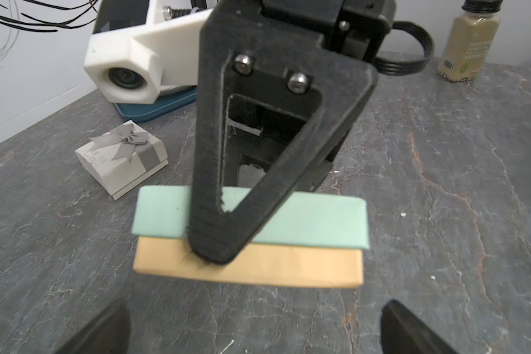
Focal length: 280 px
**How far is the grey ribbon near (x=133, y=141) from where the picture was taken?**
32.7cm

**how much left or right till im lined up with the white box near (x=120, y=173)**
15.0cm to the left

**Is the grey ribbon near (x=133, y=141) found on the right side of the jaws from the camera's view?**
No

**Robot, how far forward along the gripper's axis is the white box from your fingertips?**
19.9cm

